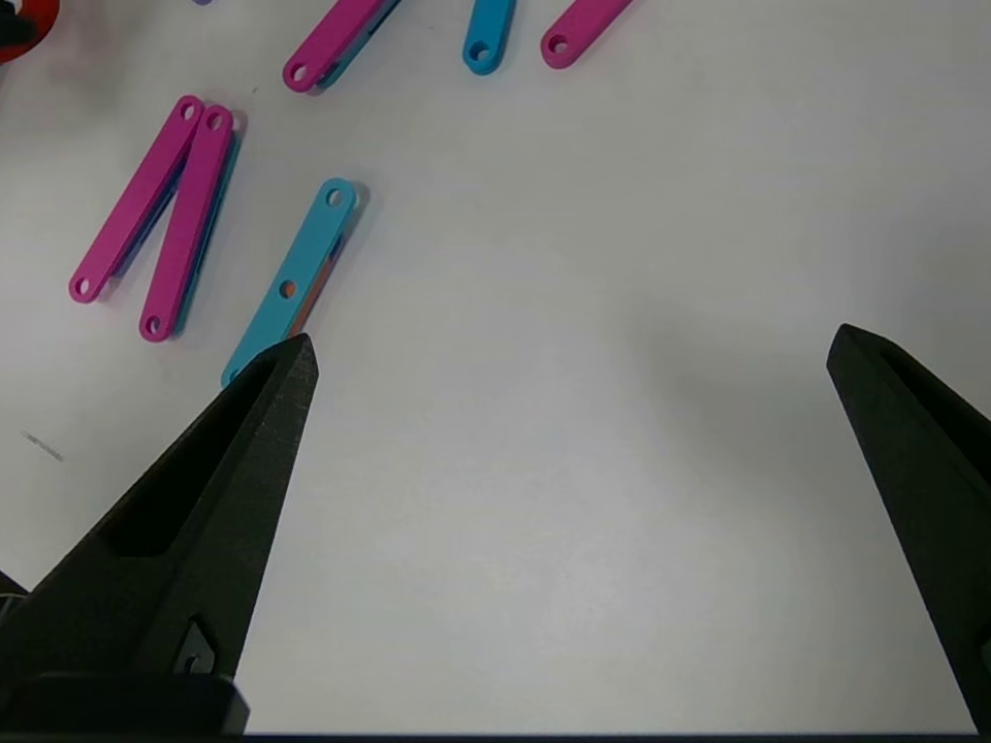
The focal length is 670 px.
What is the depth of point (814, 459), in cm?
25.8
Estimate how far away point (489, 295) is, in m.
0.31
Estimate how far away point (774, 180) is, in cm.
27.6
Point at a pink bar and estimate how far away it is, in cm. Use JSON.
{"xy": [206, 161], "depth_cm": 34.9}
